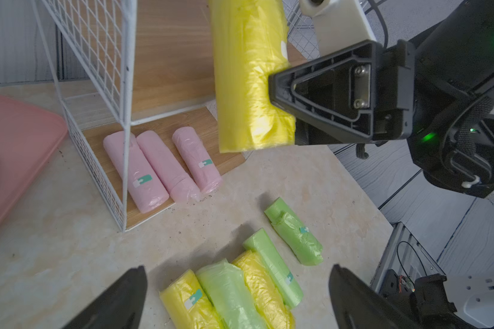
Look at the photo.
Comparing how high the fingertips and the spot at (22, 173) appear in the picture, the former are lower.
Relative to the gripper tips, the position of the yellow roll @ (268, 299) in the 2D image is lower.
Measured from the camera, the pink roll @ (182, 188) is 0.330 meters away.
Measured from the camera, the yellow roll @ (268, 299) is 0.316 meters away.
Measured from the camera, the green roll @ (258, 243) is 0.365 meters away.
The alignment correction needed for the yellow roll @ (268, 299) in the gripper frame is 0.056 meters right and 0.237 meters down.
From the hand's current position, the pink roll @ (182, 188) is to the left.
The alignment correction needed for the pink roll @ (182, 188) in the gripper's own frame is 0.082 meters left and 0.100 meters down.
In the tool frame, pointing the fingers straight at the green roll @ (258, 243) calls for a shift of 0.047 meters right and 0.202 meters down.
